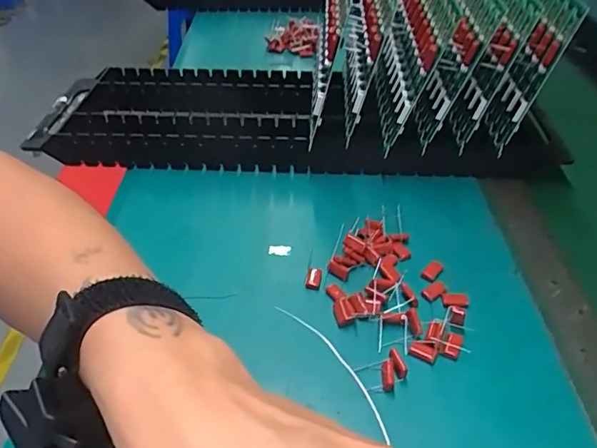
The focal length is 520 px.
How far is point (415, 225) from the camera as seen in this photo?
1.276 ft

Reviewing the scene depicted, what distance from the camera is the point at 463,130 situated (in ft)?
1.41

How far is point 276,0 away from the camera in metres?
0.73

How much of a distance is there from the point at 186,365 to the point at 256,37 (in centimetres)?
56.7

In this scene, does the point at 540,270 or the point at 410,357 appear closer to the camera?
the point at 410,357

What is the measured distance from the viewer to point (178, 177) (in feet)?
1.50

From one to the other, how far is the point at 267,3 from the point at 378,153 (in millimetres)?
419

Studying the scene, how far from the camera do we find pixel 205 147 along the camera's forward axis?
0.44 meters

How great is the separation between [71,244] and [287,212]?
0.641 ft

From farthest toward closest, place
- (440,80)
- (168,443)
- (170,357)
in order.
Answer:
1. (440,80)
2. (170,357)
3. (168,443)

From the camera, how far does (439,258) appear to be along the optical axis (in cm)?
36.5

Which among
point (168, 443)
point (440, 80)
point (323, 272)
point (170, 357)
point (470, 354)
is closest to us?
point (168, 443)

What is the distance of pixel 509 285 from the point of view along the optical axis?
34.7 centimetres

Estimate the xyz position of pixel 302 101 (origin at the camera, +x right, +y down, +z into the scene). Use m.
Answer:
(0.004, -0.113, 0.484)

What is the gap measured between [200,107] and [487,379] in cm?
34.6

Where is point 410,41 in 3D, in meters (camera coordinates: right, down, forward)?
(0.093, -0.151, 0.430)

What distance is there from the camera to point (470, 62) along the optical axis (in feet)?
1.25

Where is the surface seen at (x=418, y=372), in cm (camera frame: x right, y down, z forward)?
(6.9, 8.5, 29.9)

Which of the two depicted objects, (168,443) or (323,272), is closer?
(168,443)

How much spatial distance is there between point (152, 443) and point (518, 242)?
0.32 metres

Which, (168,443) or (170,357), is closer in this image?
(168,443)

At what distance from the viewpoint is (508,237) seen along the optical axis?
1.314 ft

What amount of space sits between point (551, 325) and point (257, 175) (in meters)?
0.25
